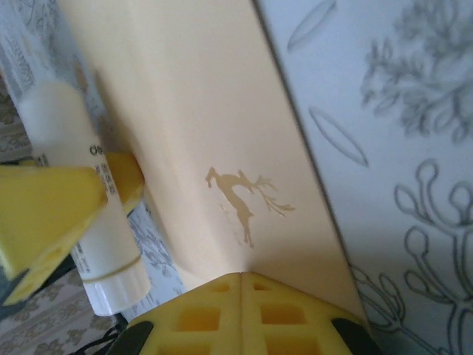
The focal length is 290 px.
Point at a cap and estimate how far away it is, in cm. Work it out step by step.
Position in the image: (114, 293)
Edges: (113, 274), (126, 308)
Size in the image = sqrt((126 - 113)**2 + (308 - 274)**2) = 36 px
Actual size ~ 1.5 cm
Depth = focal length * actual size / size in the image = 290 * 1.5 / 36 = 12.1 cm
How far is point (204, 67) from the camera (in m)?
0.069
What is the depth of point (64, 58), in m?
0.165
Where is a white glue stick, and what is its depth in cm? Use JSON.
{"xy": [52, 109], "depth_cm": 10.8}
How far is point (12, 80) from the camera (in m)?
0.419
